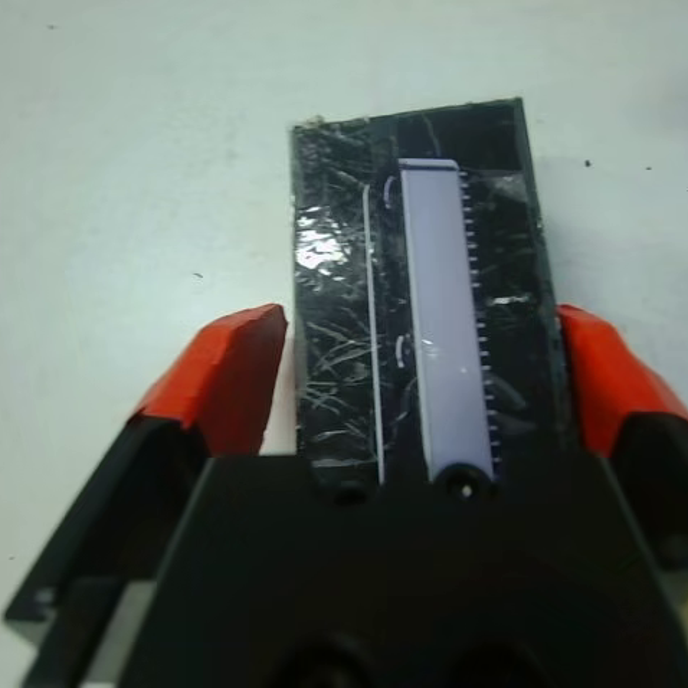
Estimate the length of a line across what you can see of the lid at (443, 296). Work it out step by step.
True span ≈ 6.0 cm
Edges: (297, 313), (552, 285)
Span in the image = sqrt((552 - 297)^2 + (313 - 285)^2) = 257 px
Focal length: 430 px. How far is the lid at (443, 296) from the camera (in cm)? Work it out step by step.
Depth = focal length * true span / span in the image = 430 * 6.0 / 257 = 10.0 cm
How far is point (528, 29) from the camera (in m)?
0.180
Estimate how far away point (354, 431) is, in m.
0.095
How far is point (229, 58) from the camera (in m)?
0.187
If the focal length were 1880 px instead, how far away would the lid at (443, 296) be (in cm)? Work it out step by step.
Depth = focal length * true span / span in the image = 1880 * 6.0 / 257 = 43.9 cm
